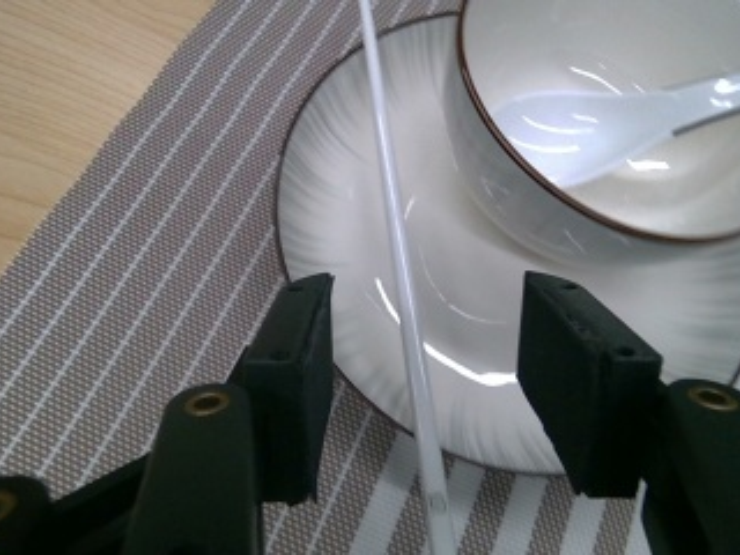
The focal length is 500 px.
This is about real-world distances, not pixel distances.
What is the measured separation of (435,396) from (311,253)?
0.217ft

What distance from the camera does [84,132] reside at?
20.4 cm

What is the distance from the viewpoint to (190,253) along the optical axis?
19.2 cm

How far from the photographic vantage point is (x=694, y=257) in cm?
19.7

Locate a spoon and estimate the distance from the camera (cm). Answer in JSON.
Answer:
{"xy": [708, 98], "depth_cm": 16.2}

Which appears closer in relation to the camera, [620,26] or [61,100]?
[620,26]

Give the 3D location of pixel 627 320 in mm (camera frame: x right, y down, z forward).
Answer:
(101, 17, 193)

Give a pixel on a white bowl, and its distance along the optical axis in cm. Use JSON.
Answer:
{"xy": [593, 47], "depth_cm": 18.6}

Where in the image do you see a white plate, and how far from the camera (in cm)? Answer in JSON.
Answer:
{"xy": [692, 313], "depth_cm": 18.8}

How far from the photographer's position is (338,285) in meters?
0.182

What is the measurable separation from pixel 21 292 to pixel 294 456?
0.159m

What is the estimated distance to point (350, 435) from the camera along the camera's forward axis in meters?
0.177

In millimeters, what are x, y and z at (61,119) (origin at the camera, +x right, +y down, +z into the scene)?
(-124, -64, 205)

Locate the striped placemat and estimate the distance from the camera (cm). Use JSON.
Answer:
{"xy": [130, 287], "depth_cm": 18.6}

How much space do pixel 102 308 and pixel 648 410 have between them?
176mm

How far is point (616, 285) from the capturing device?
0.198 m

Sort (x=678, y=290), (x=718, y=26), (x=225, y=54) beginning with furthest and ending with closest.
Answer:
(x=225, y=54) > (x=678, y=290) > (x=718, y=26)

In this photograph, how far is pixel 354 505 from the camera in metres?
0.170

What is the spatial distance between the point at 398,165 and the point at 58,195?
132 millimetres

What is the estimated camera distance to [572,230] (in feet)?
0.453
